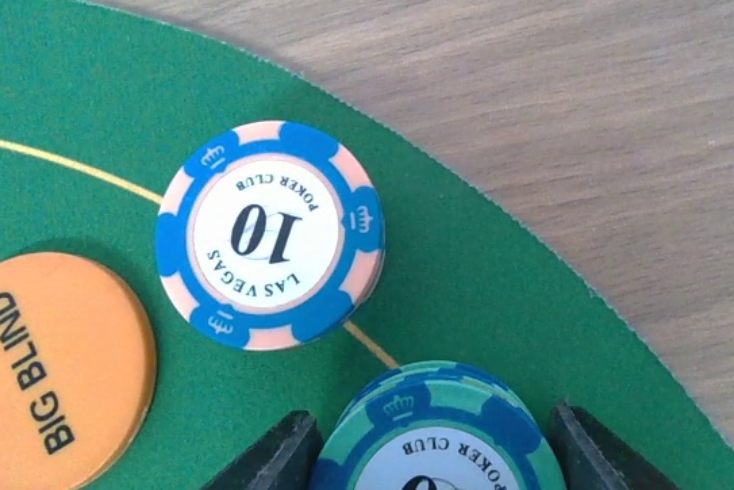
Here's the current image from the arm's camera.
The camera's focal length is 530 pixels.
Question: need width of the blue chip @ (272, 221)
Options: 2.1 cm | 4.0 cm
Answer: 4.0 cm

